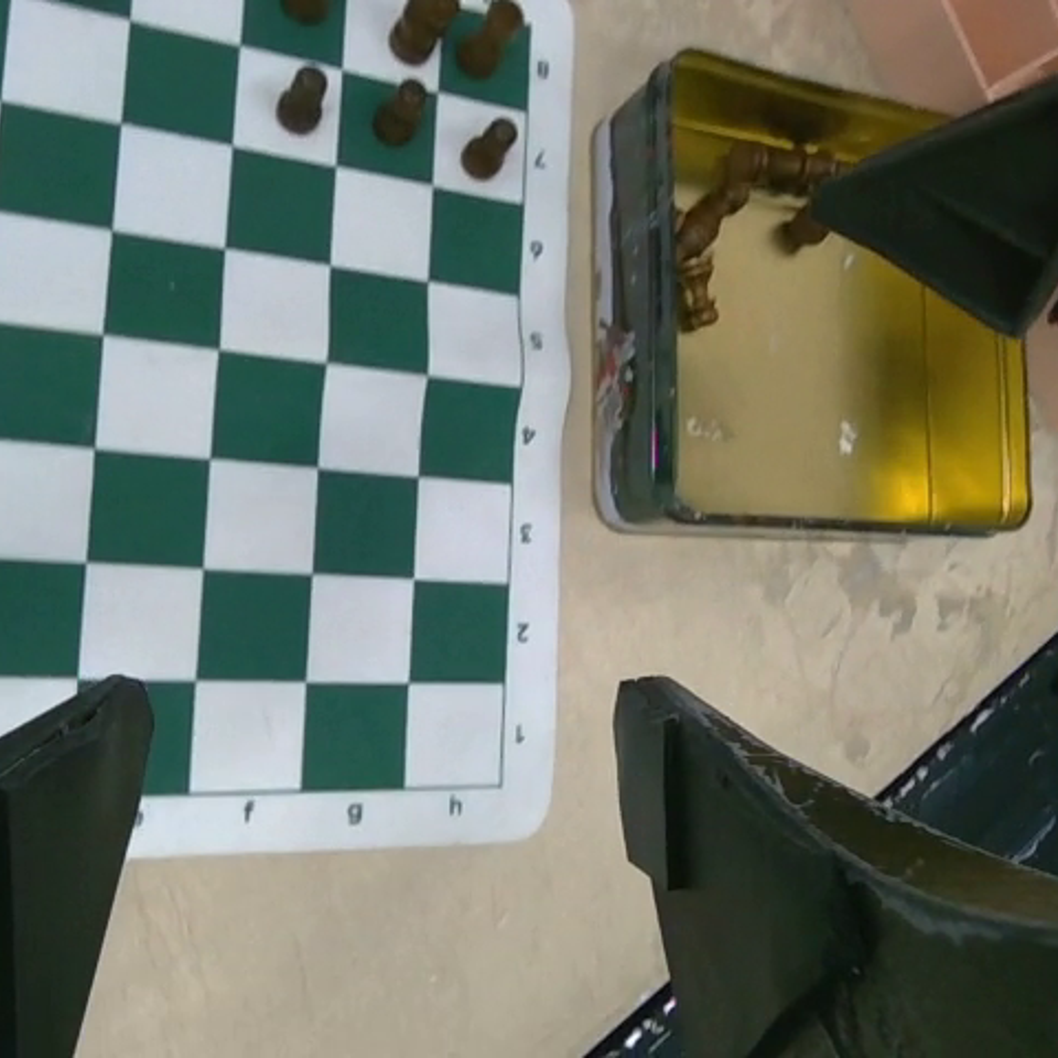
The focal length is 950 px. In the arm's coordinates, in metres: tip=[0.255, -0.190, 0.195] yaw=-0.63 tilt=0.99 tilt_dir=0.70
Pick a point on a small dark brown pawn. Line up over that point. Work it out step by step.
Small dark brown pawn: at (486, 153)
Where the gripper would land: (238, 672)
Gap right in the image ~ 0.083 m
Gap up in the image ~ 0.190 m
Image right, in the arm's axes = (cos(yaw), sin(yaw)) = (cos(-0.63), sin(-0.63)) = (0.808, -0.589)
Image up, in the arm's axes = (-sin(yaw), cos(yaw)) = (0.589, 0.808)
Move = gap right * image right + gap up * image up = 0.083 * (0.808, -0.589) + 0.190 * (0.589, 0.808) = (0.179, 0.105) m
Target = tip + move = (0.255, -0.190) + (0.179, 0.105) = (0.434, -0.085) m
Distance to move = sqrt(0.179**2 + 0.105**2) = 0.208 m
Lined up to begin with (within 0.02 m)? 0.208 >= 0.02, so no
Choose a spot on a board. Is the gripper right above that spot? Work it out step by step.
Board: at (29, 375)
Where the gripper would land: (238, 672)
Gap right in the image ~ -0.069 m
Gap up in the image ~ 0.095 m
Image right, in the arm's axes = (cos(yaw), sin(yaw)) = (cos(-0.63), sin(-0.63)) = (0.808, -0.589)
Image up, in the arm's axes = (-sin(yaw), cos(yaw)) = (0.589, 0.808)
Move = gap right * image right + gap up * image up = -0.069 * (0.808, -0.589) + 0.095 * (0.589, 0.808) = (0.000, 0.117) m
Target = tip + move = (0.255, -0.190) + (0.000, 0.117) = (0.255, -0.073) m
Distance to move = sqrt(0.000**2 + 0.117**2) = 0.117 m
Lined up (within 0.02 m)? 0.117 >= 0.02, so no
